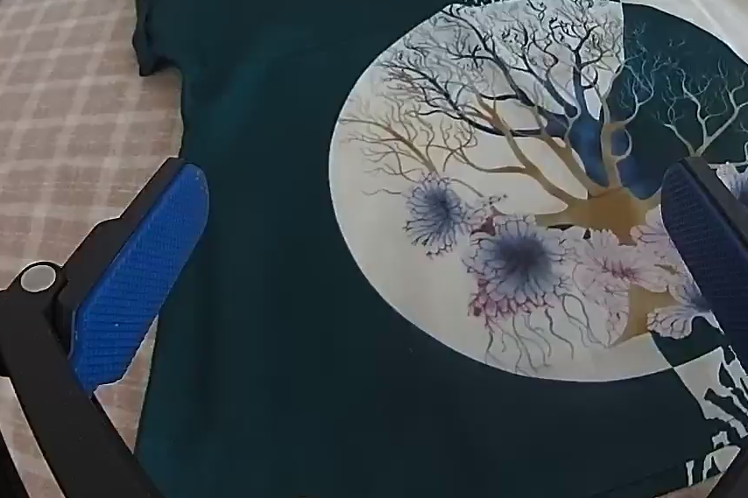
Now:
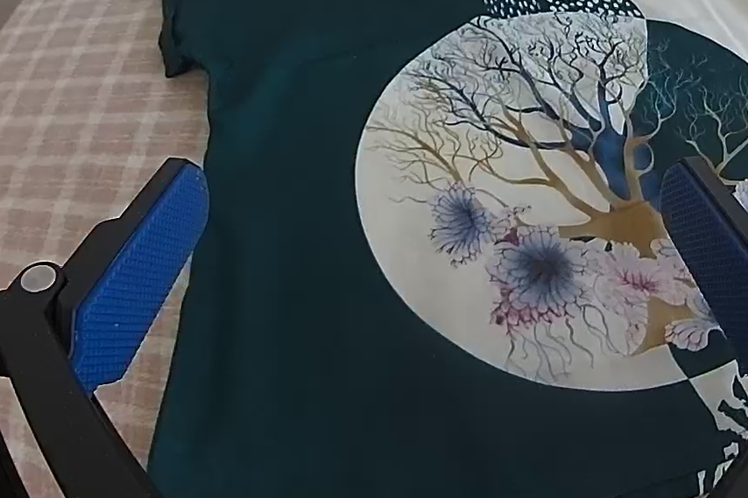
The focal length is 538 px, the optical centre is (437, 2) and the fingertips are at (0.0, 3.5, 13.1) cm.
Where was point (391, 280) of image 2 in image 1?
[366, 274]
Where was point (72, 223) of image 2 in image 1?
[52, 226]
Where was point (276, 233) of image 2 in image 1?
[252, 229]
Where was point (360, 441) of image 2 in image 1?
[341, 438]
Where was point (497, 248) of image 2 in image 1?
[472, 238]
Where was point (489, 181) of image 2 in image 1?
[464, 171]
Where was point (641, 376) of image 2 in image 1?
[623, 366]
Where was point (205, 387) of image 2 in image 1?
[188, 387]
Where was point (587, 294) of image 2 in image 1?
[566, 283]
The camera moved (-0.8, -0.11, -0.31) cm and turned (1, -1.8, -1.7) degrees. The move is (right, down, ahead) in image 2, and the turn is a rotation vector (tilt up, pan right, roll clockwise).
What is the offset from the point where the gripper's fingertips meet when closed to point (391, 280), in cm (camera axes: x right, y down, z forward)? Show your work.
Match in image 1: (366, 274)
Lens distortion: too large to triangulate
Depth by eye ~ 22.9 cm
Right of the camera ~ -2.2 cm
Down from the camera ~ 13.2 cm
From the fingertips = (right, down, depth) - fingertips = (-2.2, 13.2, 22.9) - (0.0, 3.5, 13.1) = (-2.2, 9.7, 9.8) cm
Between the fingers? no
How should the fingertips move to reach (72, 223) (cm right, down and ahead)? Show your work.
Match in image 1: (52, 226)
Lens distortion: too large to triangulate
Depth by eye ~ 24.3 cm
Right of the camera ~ -21.5 cm
Down from the camera ~ 13.1 cm
From the fingertips = (right, down, depth) - fingertips = (-21.5, 13.1, 24.3) - (0.0, 3.5, 13.1) = (-21.5, 9.6, 11.2) cm
Between the fingers? no
